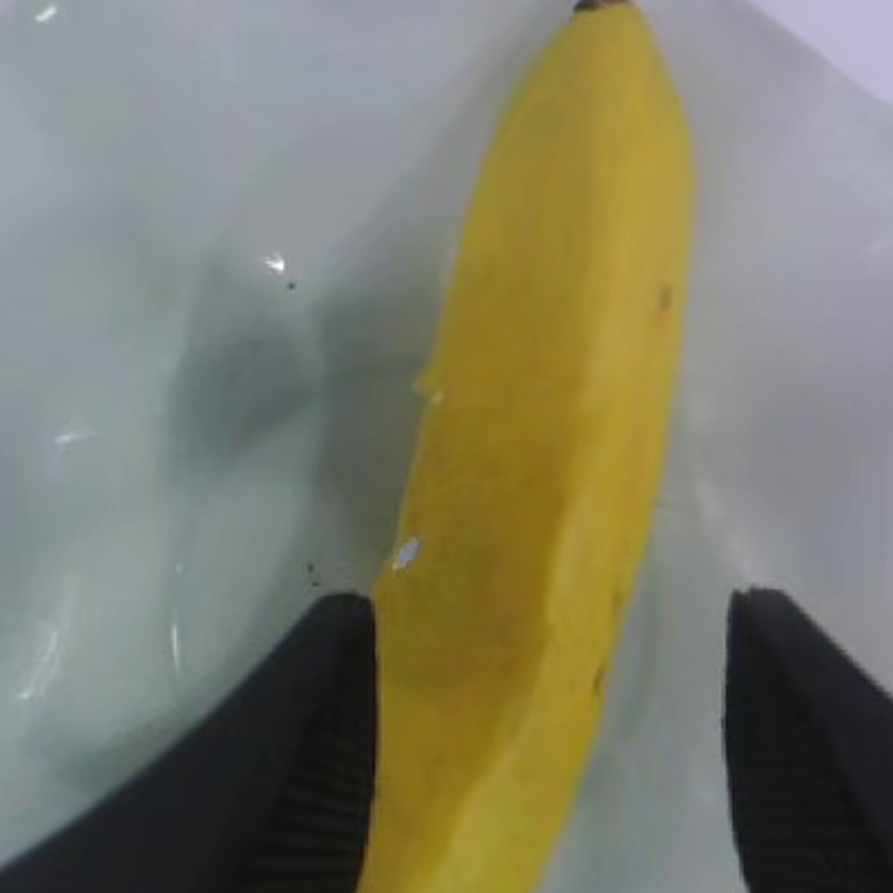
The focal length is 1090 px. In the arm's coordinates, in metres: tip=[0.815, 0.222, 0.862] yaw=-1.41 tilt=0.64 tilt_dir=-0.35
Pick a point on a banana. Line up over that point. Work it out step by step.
Banana: pixel (525, 516)
Going straight down, the gripper lands at: (458, 649)
Error right in the image ≈ 0.007 m
Error up in the image ≈ 0.019 m
Image right, in the arm's axes = (cos(yaw), sin(yaw)) = (cos(-1.41), sin(-1.41)) = (0.160, -0.987)
Image up, in the arm's axes = (-sin(yaw), cos(yaw)) = (0.987, 0.160)
Move = error right · image right + error up · image up = 0.007 · (0.160, -0.987) + 0.019 · (0.987, 0.160) = (0.020, -0.004) m
New position = tip + move = (0.815, 0.222) + (0.020, -0.004) = (0.835, 0.218) m
Length of the move = √(0.020² + (-0.004)²) = 0.02040 m
Lined up before the move (within 0.02 m)? 0.02040 ≥ 0.02, so no
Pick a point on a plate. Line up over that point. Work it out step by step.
Plate: pixel (139, 244)
Going straight down, the gripper lands at: (458, 649)
Error right in the image ≈ -0.047 m
Error up in the image ≈ 0.059 m
Image right, in the arm's axes = (cos(yaw), sin(yaw)) = (cos(-1.41), sin(-1.41)) = (0.160, -0.987)
Image up, in the arm's axes = (-sin(yaw), cos(yaw)) = (0.987, 0.160)
Move = error right · image right + error up · image up = -0.047 · (0.160, -0.987) + 0.059 · (0.987, 0.160) = (0.051, 0.056) m
New position = tip + move = (0.815, 0.222) + (0.051, 0.056) = (0.866, 0.278) m
Length of the move = √(0.051² + 0.056²) = 0.076 m
Lined up before the move (within 0.02 m)? 0.076 ≥ 0.02, so no
